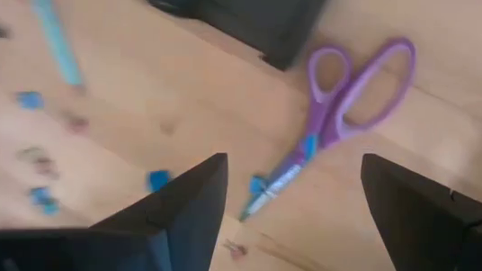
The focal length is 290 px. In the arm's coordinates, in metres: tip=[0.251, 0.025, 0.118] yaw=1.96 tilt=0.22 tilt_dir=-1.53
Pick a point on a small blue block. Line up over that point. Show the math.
Small blue block: at (160, 176)
Spot straight below the gripper: (320, 98)
Gap right in the picture ≈ -0.143 m
Gap up in the picture ≈ -0.082 m
Picture right, in the arm's axes = (cos(yaw), sin(yaw)) = (cos(1.96), sin(1.96)) = (-0.379, 0.925)
Picture up, in the arm's axes = (-sin(yaw), cos(yaw)) = (-0.925, -0.379)
Move = gap right · picture right + gap up · picture up = -0.143 · (-0.379, 0.925) + (-0.082) · (-0.925, -0.379) = (0.130, -0.101) m
Goal = tip + move = (0.251, 0.025) + (0.130, -0.101) = (0.381, -0.076) m
Length of the move = √(0.130² + (-0.101)²) = 0.165 m
Already lined up (within 0.02 m)? 0.165 ≥ 0.02, so no
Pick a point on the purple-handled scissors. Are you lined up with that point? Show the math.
Purple-handled scissors: at (327, 130)
Spot straight below the gripper: (320, 98)
Gap right in the picture ≈ 0.008 m
Gap up in the picture ≈ -0.026 m
Picture right, in the arm's axes = (cos(yaw), sin(yaw)) = (cos(1.96), sin(1.96)) = (-0.379, 0.925)
Picture up, in the arm's axes = (-sin(yaw), cos(yaw)) = (-0.925, -0.379)
Move = gap right · picture right + gap up · picture up = 0.008 · (-0.379, 0.925) + (-0.026) · (-0.925, -0.379) = (0.021, 0.017) m
Goal = tip + move = (0.251, 0.025) + (0.021, 0.017) = (0.272, 0.042) m
Length of the move = √(0.021² + 0.017²) = 0.027 m
Lined up (within 0.02 m)? 0.027 ≥ 0.02, so no
